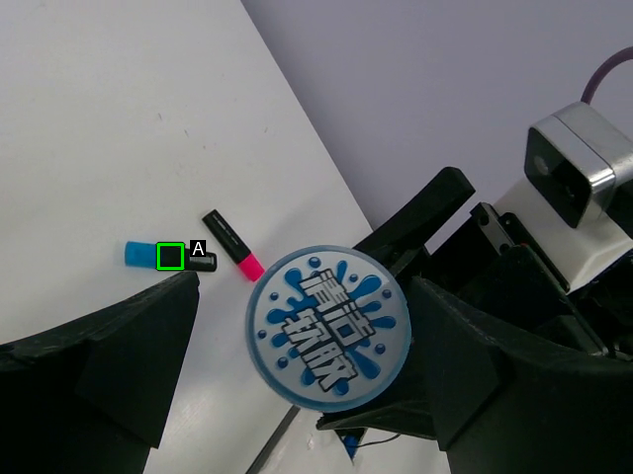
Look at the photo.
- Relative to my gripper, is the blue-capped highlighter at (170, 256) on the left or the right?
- left
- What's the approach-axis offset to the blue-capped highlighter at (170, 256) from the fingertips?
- 17.2 cm
